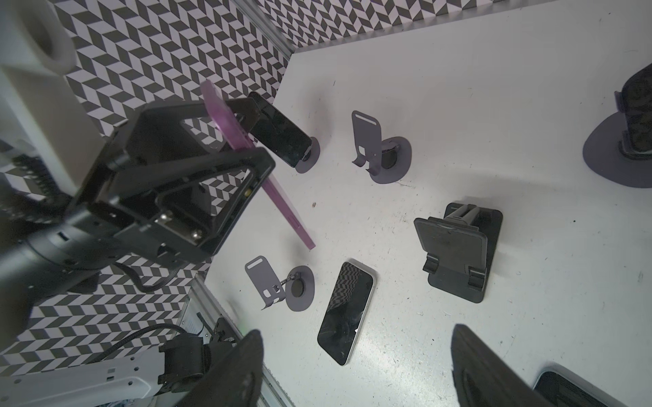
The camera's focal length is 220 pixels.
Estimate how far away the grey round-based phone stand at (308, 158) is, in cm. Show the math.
Physical span: about 8.3 cm
Endpoints: (301, 173), (318, 140)
Span in the image = sqrt((318 - 301)^2 + (173 - 140)^2) = 37 px
Depth = focal length * physical span / span in the image = 220 * 8.3 / 37 = 49.4 cm
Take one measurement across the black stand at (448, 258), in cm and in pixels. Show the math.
Physical span: about 11.0 cm
Endpoints: (441, 289), (462, 204)
Span in the image = sqrt((462 - 441)^2 + (289 - 204)^2) = 88 px
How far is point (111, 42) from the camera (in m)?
0.468
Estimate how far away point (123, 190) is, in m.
0.121
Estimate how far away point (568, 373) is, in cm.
22.9
